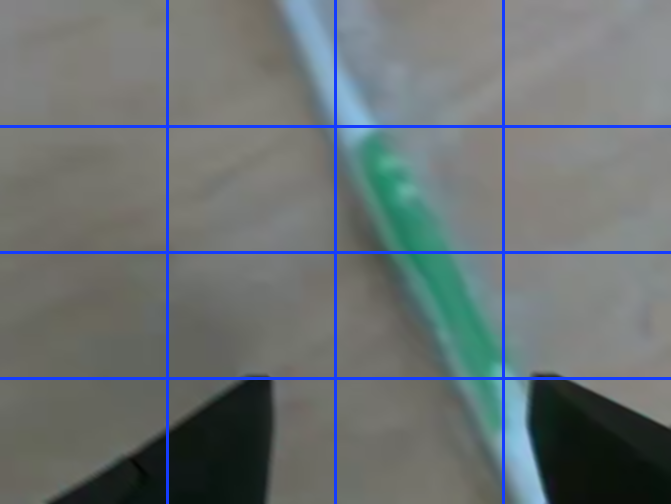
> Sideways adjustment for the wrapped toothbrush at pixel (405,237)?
0.3 cm to the right
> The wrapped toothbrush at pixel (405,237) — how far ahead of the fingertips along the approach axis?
about 2.4 cm
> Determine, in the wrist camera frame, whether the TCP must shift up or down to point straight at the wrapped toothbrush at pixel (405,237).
up
